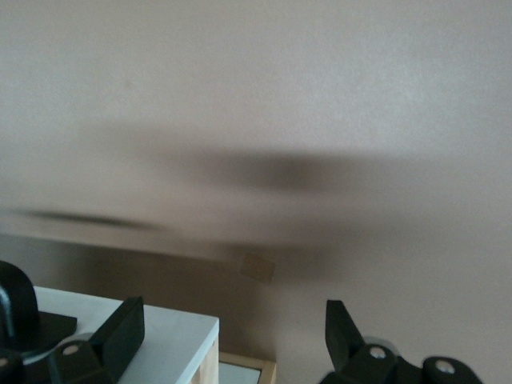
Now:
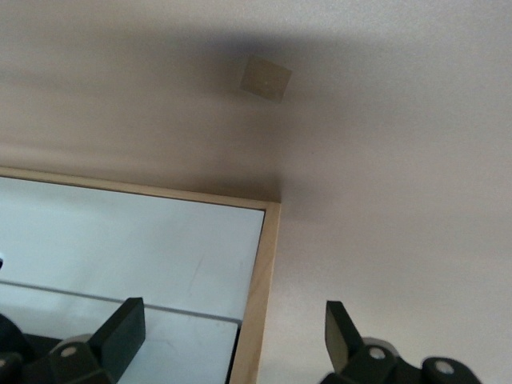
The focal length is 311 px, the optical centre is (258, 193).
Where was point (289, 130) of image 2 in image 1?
[277, 304]
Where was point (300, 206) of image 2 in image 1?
[292, 365]
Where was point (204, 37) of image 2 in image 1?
[214, 240]
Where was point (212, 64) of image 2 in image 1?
[220, 257]
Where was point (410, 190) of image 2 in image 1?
hidden
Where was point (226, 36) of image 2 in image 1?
[229, 240]
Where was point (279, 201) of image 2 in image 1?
[274, 360]
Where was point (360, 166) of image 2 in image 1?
hidden
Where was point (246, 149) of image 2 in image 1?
[245, 317]
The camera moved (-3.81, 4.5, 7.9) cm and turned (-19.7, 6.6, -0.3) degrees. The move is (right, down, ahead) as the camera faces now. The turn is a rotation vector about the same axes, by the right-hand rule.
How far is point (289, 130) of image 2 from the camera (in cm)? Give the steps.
Match in image 1: (277, 304)
Lens distortion: small
Corrected for the turn = (277, 304) rotated by (19.7, -6.6, 0.3) degrees = (240, 193)
Parallax in y = 193 - 130 = 63 px
Pixels from centre = 193 - 193 = 0 px
Depth = (focal length · move down - pixels from centre · move ahead) / parallax = (311 · 4.5 - 0 · 7.9) / 63 = (1399.5 - 0) / 63 = 1399.5 / 63 = 22.2 cm
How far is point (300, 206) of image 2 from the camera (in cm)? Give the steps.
Match in image 1: (292, 365)
Lens distortion: small
Corrected for the turn = (292, 365) rotated by (19.7, -6.6, 0.3) degrees = (253, 243)
Parallax in x = 253 - 300 = -47 px
Pixels from centre = 253 - 258 = -5 px
Depth = (focal length · move right - pixels from centre · move ahead) / parallax = (311 · (-3.81) - (-5) · 7.9) / (-47) = (-1184.91 - (-39.5)) / (-47) = -1145.41 / (-47) = 24.4 cm
